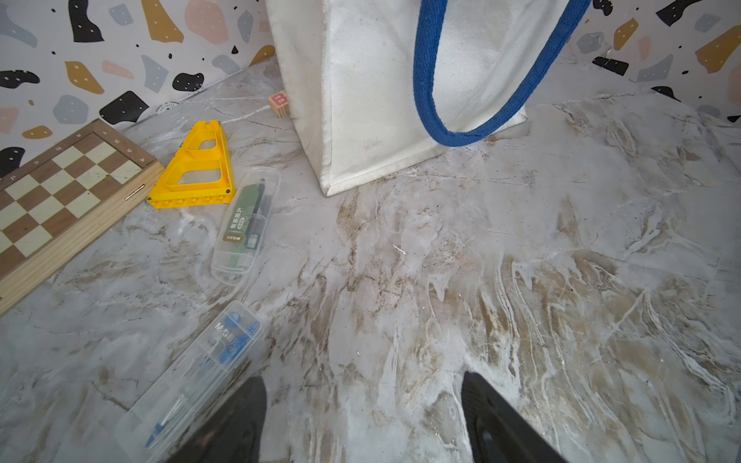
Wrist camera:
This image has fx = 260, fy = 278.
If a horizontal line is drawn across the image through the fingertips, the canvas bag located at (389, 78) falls above it.
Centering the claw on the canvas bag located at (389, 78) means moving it 2 centimetres to the right and 10 centimetres up.
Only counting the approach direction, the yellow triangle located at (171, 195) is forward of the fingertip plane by 23 centimetres.
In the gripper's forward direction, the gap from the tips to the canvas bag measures 20 centimetres.
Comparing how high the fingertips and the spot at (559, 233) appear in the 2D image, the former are lower.
